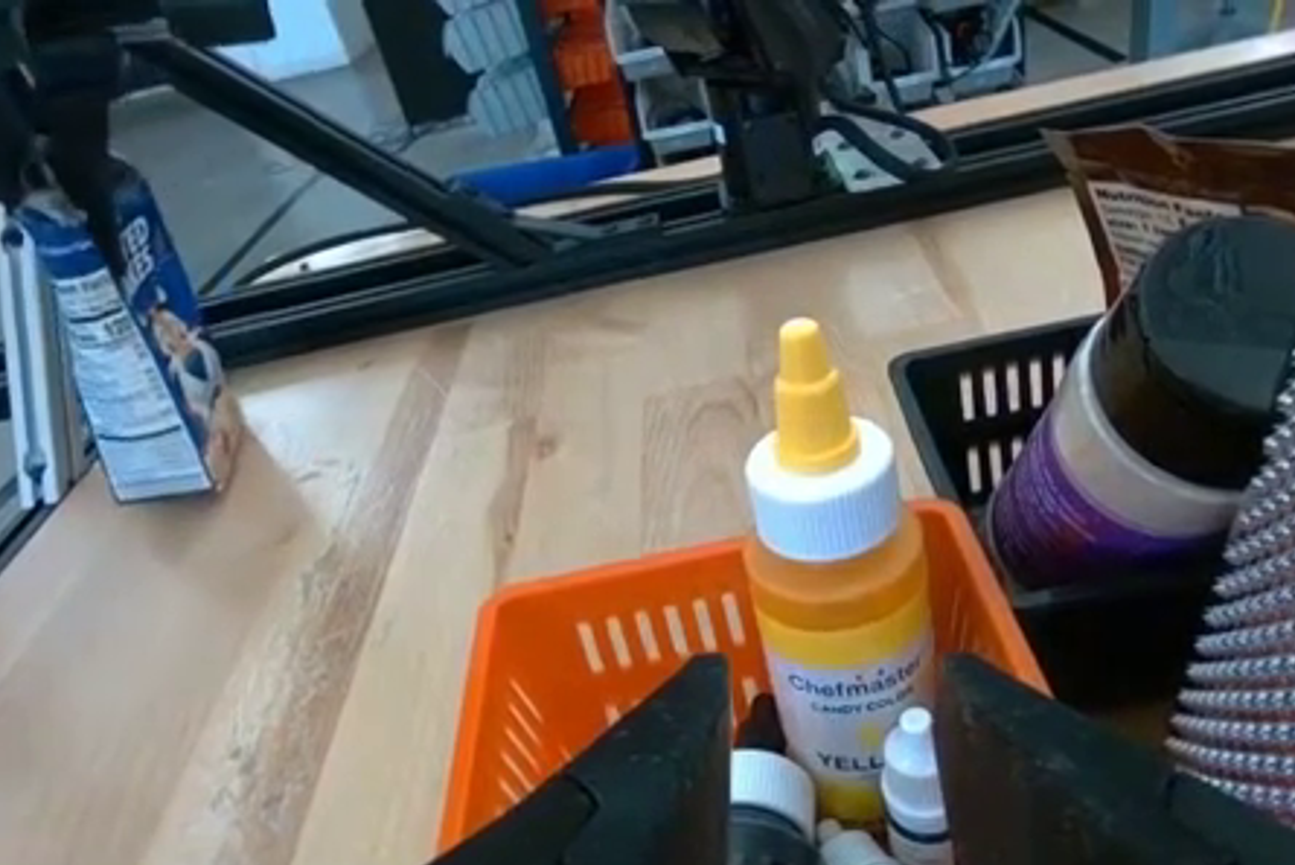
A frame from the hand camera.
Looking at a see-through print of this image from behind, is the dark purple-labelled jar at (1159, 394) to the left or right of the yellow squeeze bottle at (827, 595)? left
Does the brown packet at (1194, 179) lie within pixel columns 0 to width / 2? no
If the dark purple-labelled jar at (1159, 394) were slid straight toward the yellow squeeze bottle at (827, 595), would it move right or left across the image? left
